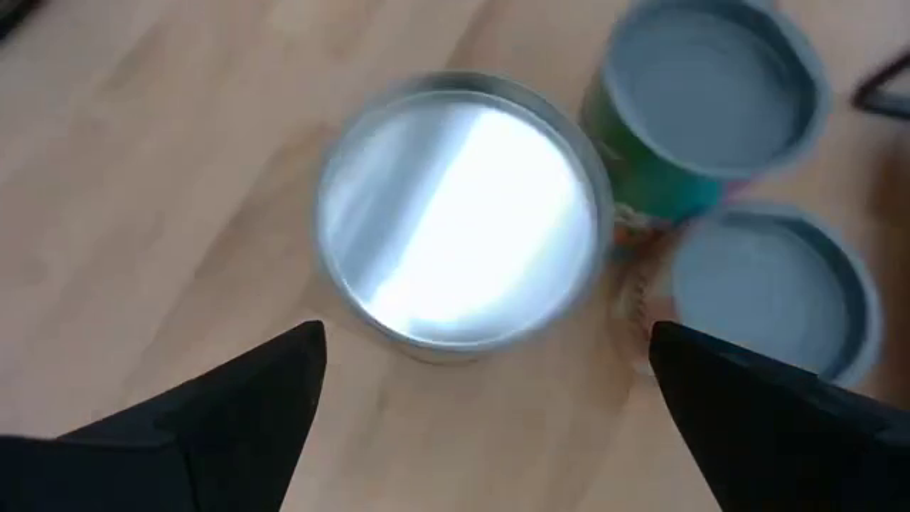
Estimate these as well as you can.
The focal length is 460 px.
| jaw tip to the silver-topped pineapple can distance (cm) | 2.8 |
